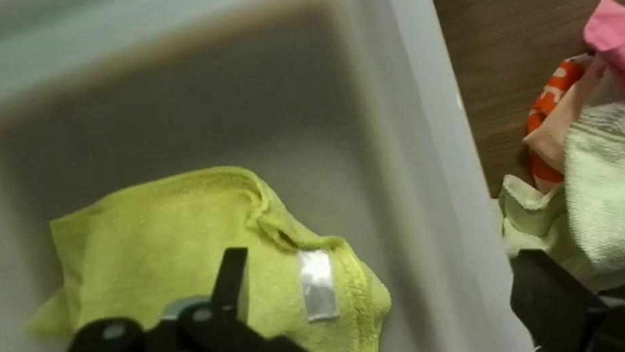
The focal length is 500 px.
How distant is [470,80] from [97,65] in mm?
389

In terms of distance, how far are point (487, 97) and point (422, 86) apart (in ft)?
1.28

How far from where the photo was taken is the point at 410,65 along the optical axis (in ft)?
0.59

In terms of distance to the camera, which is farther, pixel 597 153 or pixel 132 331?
pixel 597 153

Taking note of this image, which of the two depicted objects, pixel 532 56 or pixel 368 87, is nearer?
pixel 368 87

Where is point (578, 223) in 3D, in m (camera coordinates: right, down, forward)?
(0.236, 0.043, 0.450)

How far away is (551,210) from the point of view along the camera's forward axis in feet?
1.64

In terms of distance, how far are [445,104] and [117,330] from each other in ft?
0.43

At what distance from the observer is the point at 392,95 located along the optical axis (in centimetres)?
27.0

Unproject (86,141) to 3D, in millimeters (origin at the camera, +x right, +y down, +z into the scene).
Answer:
(-132, -20, 284)

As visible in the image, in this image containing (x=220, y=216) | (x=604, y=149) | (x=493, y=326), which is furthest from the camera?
(x=604, y=149)

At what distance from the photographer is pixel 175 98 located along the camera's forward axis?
0.28 meters

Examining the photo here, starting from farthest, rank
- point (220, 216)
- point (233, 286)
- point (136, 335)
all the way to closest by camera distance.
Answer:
point (220, 216) > point (233, 286) > point (136, 335)

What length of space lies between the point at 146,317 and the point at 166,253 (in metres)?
0.03

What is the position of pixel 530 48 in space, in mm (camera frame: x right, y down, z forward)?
(223, -131, 528)

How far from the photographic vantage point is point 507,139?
543mm

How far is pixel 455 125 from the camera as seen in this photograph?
0.598 ft

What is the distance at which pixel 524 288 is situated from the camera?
0.15m

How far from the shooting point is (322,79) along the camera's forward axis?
274 millimetres

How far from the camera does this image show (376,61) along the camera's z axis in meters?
0.27

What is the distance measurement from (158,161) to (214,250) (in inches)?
2.69

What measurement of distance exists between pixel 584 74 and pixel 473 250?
0.38 m

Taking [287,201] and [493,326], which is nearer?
[493,326]
